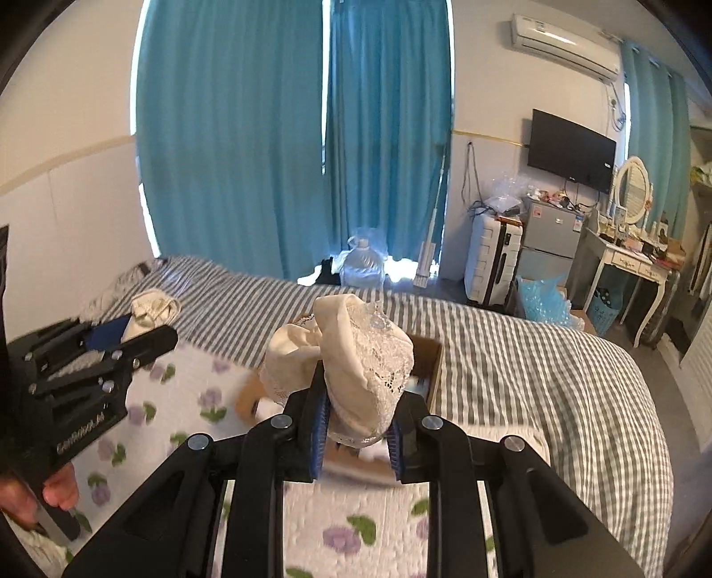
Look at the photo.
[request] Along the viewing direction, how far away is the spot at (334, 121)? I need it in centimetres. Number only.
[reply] 177.8
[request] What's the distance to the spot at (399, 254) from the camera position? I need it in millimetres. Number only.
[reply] 2224
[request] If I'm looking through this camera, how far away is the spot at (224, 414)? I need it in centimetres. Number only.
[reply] 38.0
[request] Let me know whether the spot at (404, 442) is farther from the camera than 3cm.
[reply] Yes
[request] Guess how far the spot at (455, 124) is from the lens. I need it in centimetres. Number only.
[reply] 155.3
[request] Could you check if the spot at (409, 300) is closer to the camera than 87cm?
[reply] Yes
